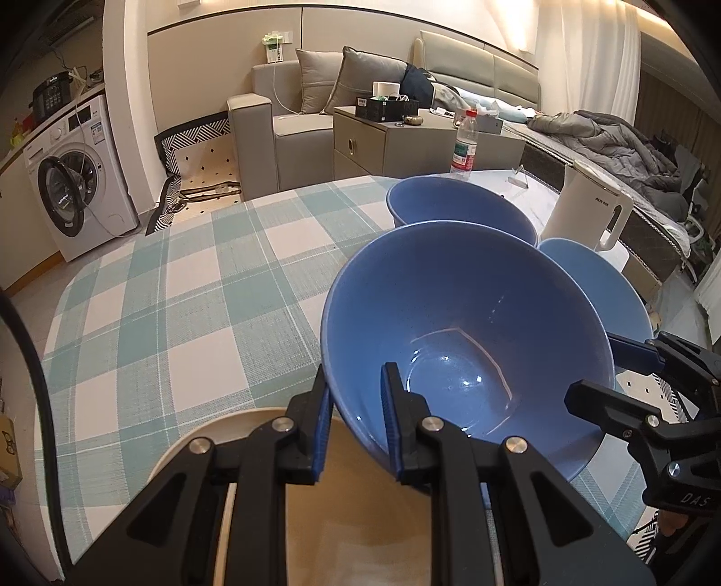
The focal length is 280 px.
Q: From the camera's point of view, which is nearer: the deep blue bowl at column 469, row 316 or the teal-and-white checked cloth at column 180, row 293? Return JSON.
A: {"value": "deep blue bowl"}
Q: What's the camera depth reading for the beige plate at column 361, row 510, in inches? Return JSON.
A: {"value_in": 5.8}
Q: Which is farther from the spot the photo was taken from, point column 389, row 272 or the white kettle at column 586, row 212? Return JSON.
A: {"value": "white kettle at column 586, row 212"}
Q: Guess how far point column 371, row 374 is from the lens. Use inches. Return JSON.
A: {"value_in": 5.7}
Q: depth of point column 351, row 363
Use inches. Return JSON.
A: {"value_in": 5.1}
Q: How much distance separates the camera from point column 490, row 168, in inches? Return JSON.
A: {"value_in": 36.2}
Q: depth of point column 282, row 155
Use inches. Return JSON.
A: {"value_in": 45.1}
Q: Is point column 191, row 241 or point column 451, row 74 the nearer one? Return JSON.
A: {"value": "point column 191, row 241"}
